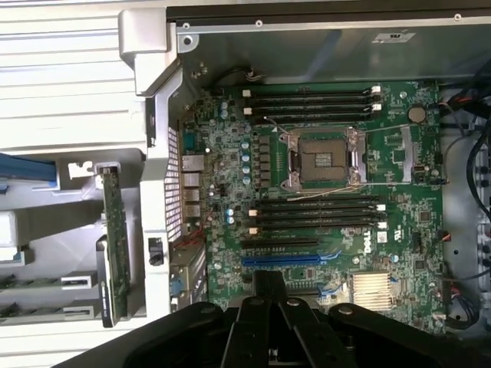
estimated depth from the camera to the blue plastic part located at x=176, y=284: 23.7 cm.
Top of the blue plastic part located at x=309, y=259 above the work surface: 1.8 cm.
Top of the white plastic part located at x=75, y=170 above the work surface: 12.2 cm.
